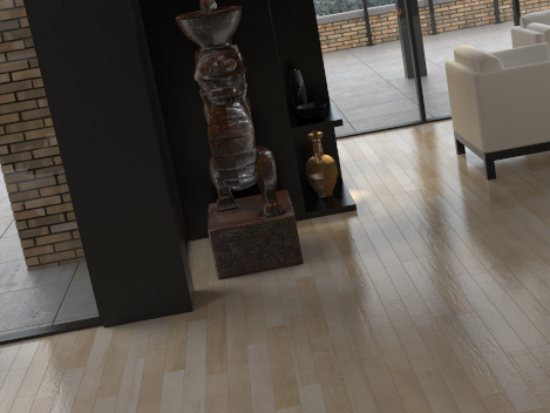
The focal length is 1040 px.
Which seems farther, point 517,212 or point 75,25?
point 517,212

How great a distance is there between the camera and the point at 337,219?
690 cm

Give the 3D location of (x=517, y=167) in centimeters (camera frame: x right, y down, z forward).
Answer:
(176, -28, 741)

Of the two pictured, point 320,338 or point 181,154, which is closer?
point 320,338

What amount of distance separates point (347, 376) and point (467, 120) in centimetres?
350

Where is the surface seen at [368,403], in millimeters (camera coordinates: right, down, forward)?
(381, 798, 4165)

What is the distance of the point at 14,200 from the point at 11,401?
3.83 feet

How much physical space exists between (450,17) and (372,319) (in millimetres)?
5032

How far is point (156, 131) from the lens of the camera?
5468 mm

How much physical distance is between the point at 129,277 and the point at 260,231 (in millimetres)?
865

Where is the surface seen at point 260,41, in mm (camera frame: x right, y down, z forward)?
(-87, -1061, 6740)

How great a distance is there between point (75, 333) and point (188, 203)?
1.60m

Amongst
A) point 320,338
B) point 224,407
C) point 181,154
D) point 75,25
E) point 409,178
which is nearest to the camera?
point 224,407

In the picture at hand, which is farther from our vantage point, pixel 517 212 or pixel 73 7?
pixel 517 212

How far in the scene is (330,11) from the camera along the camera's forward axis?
9.32 metres

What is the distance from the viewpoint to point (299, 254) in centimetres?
608

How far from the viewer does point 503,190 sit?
6.88m

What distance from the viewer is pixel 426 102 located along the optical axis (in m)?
9.57

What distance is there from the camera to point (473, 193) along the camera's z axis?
695cm

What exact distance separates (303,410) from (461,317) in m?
1.05

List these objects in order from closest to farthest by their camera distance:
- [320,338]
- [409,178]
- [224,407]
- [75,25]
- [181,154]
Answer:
[224,407]
[320,338]
[75,25]
[181,154]
[409,178]

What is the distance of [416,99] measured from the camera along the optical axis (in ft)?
31.3

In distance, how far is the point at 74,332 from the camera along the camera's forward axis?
5.65 metres
